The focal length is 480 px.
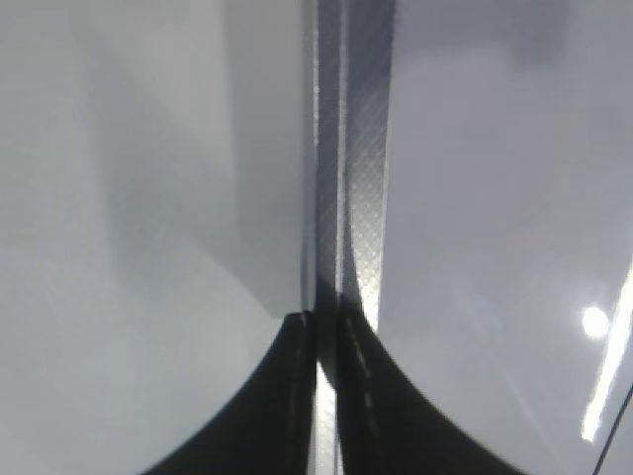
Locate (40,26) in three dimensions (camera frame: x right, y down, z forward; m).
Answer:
(-0.060, -0.042, 0.105)

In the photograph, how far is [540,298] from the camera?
0.450 ft

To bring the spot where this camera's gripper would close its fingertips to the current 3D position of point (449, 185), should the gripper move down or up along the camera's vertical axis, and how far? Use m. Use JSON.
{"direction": "up", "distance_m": 0.042}

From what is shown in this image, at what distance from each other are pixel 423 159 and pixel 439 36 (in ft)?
0.093

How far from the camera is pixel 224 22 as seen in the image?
105 millimetres

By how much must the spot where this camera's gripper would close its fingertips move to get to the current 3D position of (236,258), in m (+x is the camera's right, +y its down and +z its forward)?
(-0.024, -0.023, 0.008)

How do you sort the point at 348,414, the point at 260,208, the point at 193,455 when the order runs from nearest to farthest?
the point at 193,455, the point at 348,414, the point at 260,208

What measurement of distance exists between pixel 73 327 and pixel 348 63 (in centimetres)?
10.2

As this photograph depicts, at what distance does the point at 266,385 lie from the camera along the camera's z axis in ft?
0.274

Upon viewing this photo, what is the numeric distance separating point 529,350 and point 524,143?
64mm

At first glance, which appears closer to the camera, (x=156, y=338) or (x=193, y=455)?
(x=193, y=455)

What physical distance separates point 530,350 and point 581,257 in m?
0.032

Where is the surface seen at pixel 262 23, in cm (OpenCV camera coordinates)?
(-1.2, -4.3, 10.5)

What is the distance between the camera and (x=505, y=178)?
122 mm

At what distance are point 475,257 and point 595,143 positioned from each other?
40 millimetres

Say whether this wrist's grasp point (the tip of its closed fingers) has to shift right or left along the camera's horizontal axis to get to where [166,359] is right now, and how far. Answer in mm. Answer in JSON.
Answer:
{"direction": "left", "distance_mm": 46}

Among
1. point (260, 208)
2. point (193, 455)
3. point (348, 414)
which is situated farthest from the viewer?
point (260, 208)

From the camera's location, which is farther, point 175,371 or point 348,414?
point 175,371

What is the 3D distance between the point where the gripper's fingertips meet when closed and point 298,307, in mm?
20

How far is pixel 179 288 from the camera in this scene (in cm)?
13.1

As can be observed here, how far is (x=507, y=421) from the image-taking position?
154 mm

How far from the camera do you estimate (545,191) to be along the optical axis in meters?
0.124

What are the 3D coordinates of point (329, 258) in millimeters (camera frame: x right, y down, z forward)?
(2, 9, 121)

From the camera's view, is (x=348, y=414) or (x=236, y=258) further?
(x=236, y=258)

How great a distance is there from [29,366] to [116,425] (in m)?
0.031

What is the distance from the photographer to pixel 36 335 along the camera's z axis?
136 mm

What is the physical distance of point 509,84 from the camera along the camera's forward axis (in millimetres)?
112
